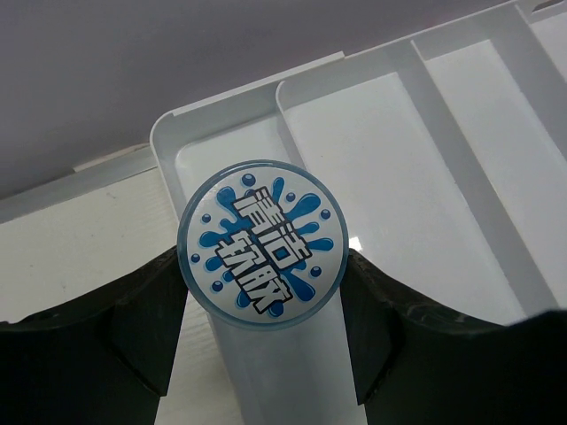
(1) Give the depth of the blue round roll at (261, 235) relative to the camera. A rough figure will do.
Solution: 13 centimetres.
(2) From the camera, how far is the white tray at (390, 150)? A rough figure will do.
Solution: 25 centimetres.
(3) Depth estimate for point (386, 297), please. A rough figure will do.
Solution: 9 centimetres.
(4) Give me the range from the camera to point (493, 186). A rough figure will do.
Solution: 21 centimetres.
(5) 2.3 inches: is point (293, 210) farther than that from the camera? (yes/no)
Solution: Yes.
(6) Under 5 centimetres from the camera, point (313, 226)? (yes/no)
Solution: No.
